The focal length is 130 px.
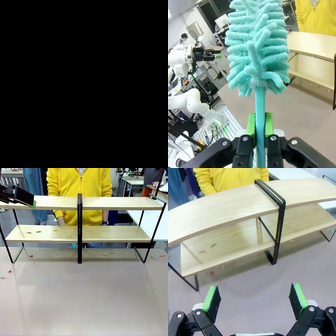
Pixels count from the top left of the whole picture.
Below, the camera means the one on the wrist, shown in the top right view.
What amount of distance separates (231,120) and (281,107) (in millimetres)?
533

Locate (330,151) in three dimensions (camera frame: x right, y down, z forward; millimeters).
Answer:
(375, 324, 464)

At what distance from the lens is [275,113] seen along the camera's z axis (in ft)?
2.571

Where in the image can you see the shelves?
(314, 44)

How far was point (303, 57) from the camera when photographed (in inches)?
31.33

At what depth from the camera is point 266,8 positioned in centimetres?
11.1

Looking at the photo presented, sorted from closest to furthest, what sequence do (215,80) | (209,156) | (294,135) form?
(209,156)
(294,135)
(215,80)

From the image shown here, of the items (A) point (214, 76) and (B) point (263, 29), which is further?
(A) point (214, 76)

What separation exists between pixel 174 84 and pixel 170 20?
4.090m

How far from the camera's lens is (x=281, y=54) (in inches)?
4.40

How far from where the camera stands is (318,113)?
639 millimetres

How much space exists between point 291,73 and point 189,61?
62.5 cm

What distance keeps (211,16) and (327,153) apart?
674.7cm

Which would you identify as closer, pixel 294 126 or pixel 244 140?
pixel 244 140

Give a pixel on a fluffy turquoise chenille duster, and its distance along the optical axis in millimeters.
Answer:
(257, 45), 109 millimeters

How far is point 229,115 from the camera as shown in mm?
1168

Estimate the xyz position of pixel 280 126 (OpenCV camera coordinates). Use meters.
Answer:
(0.166, 0.252, 0.701)

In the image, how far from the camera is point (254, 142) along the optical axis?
11.0 cm

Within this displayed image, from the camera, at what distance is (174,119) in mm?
2128
